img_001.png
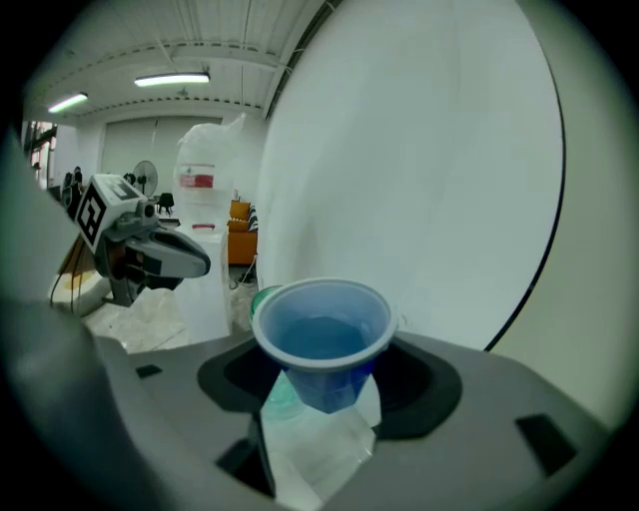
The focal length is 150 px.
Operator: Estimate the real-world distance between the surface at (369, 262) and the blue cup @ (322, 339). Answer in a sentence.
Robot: The actual distance between the surface at (369, 262) and the blue cup @ (322, 339) is close to 11.6 centimetres.
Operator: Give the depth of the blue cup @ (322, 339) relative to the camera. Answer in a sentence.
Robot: Along the camera's viewing axis, the blue cup @ (322, 339) is 10.4 centimetres out.
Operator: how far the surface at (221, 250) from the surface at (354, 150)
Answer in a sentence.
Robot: The distance from the surface at (221, 250) to the surface at (354, 150) is 70.2 centimetres.
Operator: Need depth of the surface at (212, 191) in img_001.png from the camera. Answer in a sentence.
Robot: The depth at the surface at (212, 191) in img_001.png is 55.0 centimetres.
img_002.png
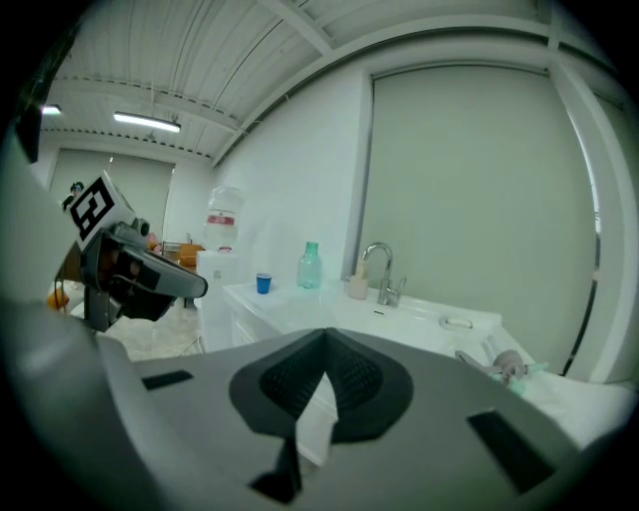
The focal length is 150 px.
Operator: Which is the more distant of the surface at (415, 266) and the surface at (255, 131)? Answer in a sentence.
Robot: Between the surface at (415, 266) and the surface at (255, 131), the object deeper in the scene is the surface at (255, 131).
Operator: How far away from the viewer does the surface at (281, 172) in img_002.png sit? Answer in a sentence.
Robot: The surface at (281, 172) in img_002.png appears at a camera distance of 123.3 centimetres.
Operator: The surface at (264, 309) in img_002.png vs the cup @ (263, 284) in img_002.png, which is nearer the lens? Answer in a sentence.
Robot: For the surface at (264, 309) in img_002.png versus the cup @ (263, 284) in img_002.png, closer to the camera is the surface at (264, 309) in img_002.png.
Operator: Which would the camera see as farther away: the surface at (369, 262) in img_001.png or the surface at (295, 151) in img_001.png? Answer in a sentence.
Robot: Of the surface at (369, 262) in img_001.png and the surface at (295, 151) in img_001.png, the one sitting further away is the surface at (295, 151) in img_001.png.
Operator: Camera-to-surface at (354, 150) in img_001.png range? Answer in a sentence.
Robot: The depth of the surface at (354, 150) in img_001.png is 21.6 centimetres.
